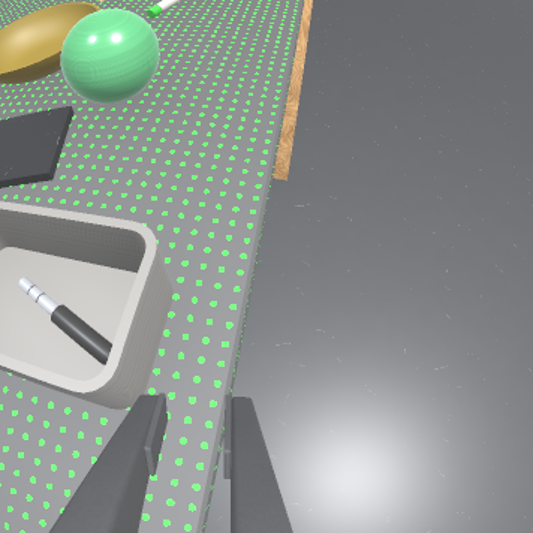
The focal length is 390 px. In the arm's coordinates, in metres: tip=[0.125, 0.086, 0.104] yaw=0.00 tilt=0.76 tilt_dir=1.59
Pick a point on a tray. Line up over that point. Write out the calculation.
Tray: pixel (68, 274)
Going straight down, the gripper lands at: (211, 425)
Error right in the image ≈ -0.074 m
Error up in the image ≈ 0.069 m
Image right, in the arm's axes = (cos(yaw), sin(yaw)) = (cos(0.00), sin(0.00)) = (1.000, 0.000)
Image up, in the arm's axes = (-sin(yaw), cos(yaw)) = (0.000, 1.000)
Move = error right × image right + error up × image up = -0.074 × (1.000, 0.000) + 0.069 × (0.000, 1.000) = (-0.074, 0.069) m
New position = tip + move = (0.125, 0.086) + (-0.074, 0.069) = (0.051, 0.155) m
Distance to move = √((-0.074)² + 0.069²) = 0.101 m
Lined up before moving (within 0.02 m)? 0.101 ≥ 0.02, so no
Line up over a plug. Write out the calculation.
Plug: pixel (69, 322)
Going straight down, the gripper lands at: (211, 425)
Error right in the image ≈ -0.063 m
Error up in the image ≈ 0.040 m
Image right, in the arm's axes = (cos(yaw), sin(yaw)) = (cos(0.00), sin(0.00)) = (1.000, 0.000)
Image up, in the arm's axes = (-sin(yaw), cos(yaw)) = (0.000, 1.000)
Move = error right × image right + error up × image up = -0.063 × (1.000, 0.000) + 0.040 × (0.000, 1.000) = (-0.063, 0.040) m
New position = tip + move = (0.125, 0.086) + (-0.063, 0.040) = (0.062, 0.126) m
Distance to move = √((-0.063)² + 0.040²) = 0.075 m
Lined up before moving (within 0.02 m)? 0.075 ≥ 0.02, so no
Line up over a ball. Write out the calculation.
Ball: pixel (110, 56)
Going straight down, the gripper lands at: (211, 425)
Error right in the image ≈ -0.064 m
Error up in the image ≈ 0.189 m
Image right, in the arm's axes = (cos(yaw), sin(yaw)) = (cos(0.00), sin(0.00)) = (1.000, 0.000)
Image up, in the arm's axes = (-sin(yaw), cos(yaw)) = (0.000, 1.000)
Move = error right × image right + error up × image up = -0.064 × (1.000, 0.000) + 0.189 × (0.000, 1.000) = (-0.064, 0.189) m
New position = tip + move = (0.125, 0.086) + (-0.064, 0.189) = (0.061, 0.275) m
Distance to move = √((-0.064)² + 0.189²) = 0.200 m
Lined up before moving (within 0.02 m)? 0.200 ≥ 0.02, so no
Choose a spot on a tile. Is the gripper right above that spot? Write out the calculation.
Tile: pixel (21, 150)
Going straight down, the gripper lands at: (211, 425)
Error right in the image ≈ -0.131 m
Error up in the image ≈ 0.159 m
Image right, in the arm's axes = (cos(yaw), sin(yaw)) = (cos(0.00), sin(0.00)) = (1.000, 0.000)
Image up, in the arm's axes = (-sin(yaw), cos(yaw)) = (0.000, 1.000)
Move = error right × image right + error up × image up = -0.131 × (1.000, 0.000) + 0.159 × (0.000, 1.000) = (-0.131, 0.159) m
New position = tip + move = (0.125, 0.086) + (-0.131, 0.159) = (-0.006, 0.245) m
Distance to move = √((-0.131)² + 0.159²) = 0.206 m
Lined up (within 0.02 m)? 0.206 ≥ 0.02, so no
